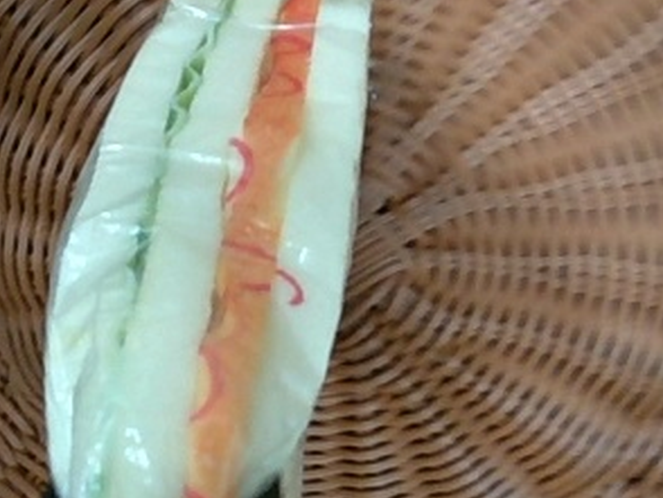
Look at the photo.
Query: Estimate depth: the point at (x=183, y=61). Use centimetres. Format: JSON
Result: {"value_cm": 16.6}
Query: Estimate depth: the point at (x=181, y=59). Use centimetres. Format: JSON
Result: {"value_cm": 16.6}
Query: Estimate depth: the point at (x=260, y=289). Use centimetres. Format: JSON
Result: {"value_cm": 14.6}
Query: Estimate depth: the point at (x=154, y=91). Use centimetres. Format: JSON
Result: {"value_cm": 16.2}
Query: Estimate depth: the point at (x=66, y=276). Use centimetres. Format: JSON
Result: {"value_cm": 14.4}
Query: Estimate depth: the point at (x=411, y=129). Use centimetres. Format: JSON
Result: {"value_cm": 22.9}
